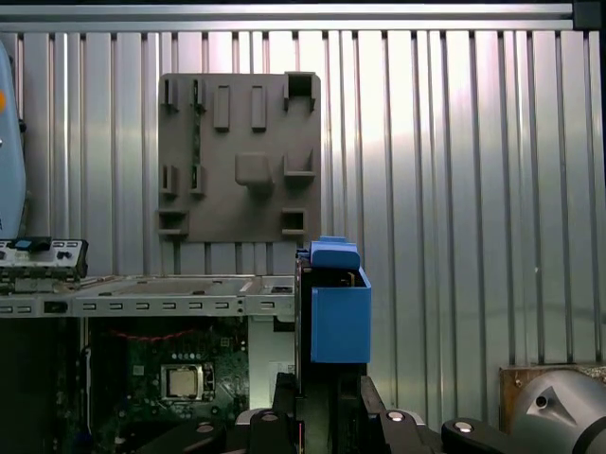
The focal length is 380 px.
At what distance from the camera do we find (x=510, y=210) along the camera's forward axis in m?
0.497

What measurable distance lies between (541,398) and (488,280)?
153mm

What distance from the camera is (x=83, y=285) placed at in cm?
37.9

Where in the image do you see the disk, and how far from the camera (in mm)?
[340,306], 123 mm

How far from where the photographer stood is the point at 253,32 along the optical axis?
48.9 centimetres

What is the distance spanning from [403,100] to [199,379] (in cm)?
44.3

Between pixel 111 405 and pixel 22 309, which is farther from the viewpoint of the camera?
pixel 111 405

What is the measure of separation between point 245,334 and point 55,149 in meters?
0.340

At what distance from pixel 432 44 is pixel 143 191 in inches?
16.85

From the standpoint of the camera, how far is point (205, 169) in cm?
47.4

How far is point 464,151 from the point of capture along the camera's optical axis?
0.496 metres

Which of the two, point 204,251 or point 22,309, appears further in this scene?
point 204,251

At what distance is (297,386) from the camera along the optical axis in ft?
0.440

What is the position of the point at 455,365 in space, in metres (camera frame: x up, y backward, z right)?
(-0.177, -0.490, 0.201)

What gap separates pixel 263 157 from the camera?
0.342 m

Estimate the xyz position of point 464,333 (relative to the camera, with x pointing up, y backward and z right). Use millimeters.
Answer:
(-134, -491, 212)

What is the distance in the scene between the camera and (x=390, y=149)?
49.3 centimetres

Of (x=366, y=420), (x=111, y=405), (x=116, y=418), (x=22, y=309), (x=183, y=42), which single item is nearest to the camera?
(x=366, y=420)
